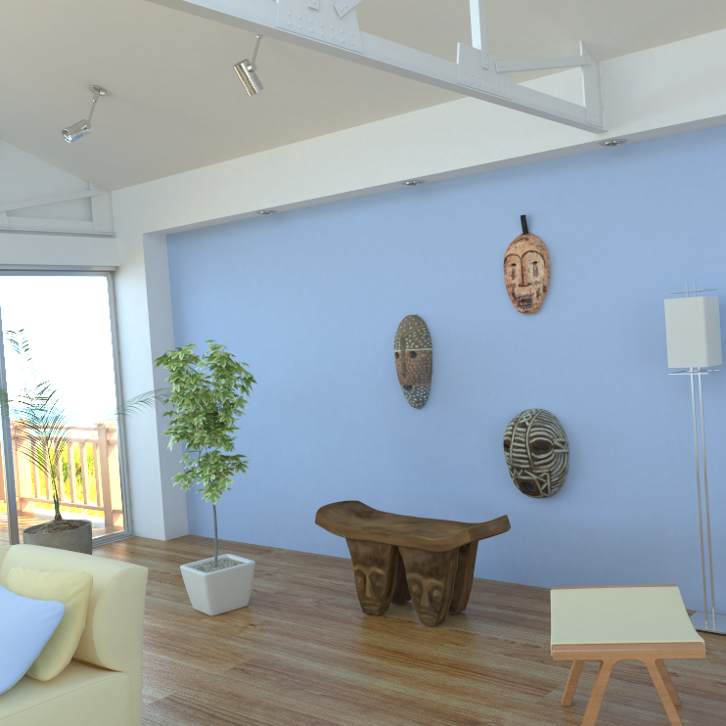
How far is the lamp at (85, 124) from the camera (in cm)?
490.9
